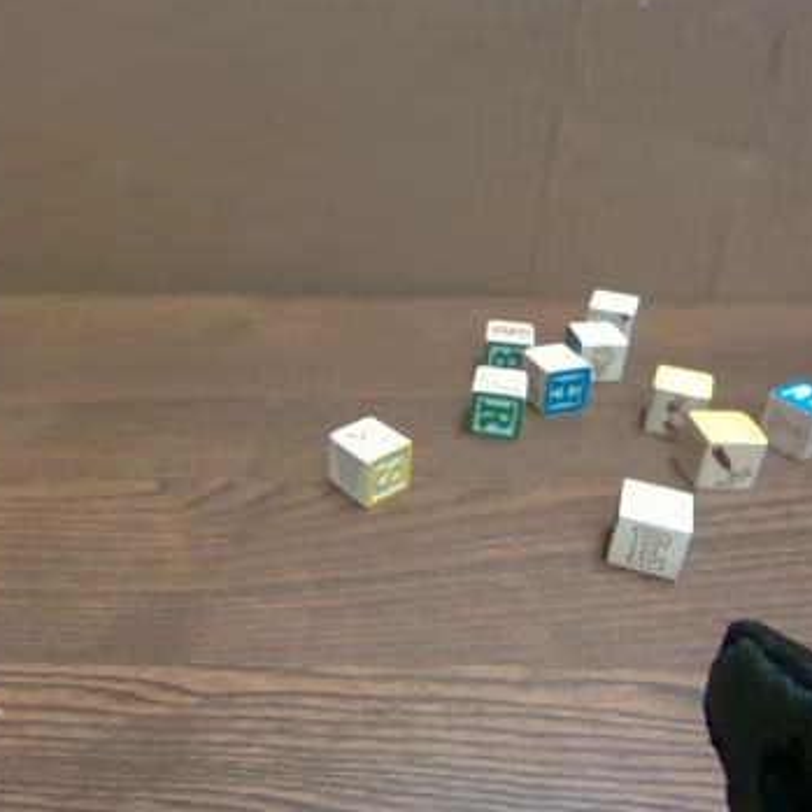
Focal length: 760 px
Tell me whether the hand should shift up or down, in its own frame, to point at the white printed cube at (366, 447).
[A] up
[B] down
B
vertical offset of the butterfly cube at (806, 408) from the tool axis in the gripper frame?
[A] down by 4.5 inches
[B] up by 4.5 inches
A
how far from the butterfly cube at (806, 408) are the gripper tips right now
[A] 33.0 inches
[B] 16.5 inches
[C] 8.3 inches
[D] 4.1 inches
B
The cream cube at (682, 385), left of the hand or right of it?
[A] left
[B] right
B
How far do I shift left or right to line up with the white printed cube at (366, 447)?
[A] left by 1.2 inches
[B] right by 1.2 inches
B
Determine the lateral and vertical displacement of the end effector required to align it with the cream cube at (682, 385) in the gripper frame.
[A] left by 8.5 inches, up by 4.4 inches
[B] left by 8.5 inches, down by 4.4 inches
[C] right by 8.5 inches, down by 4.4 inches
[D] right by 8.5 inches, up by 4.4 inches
C
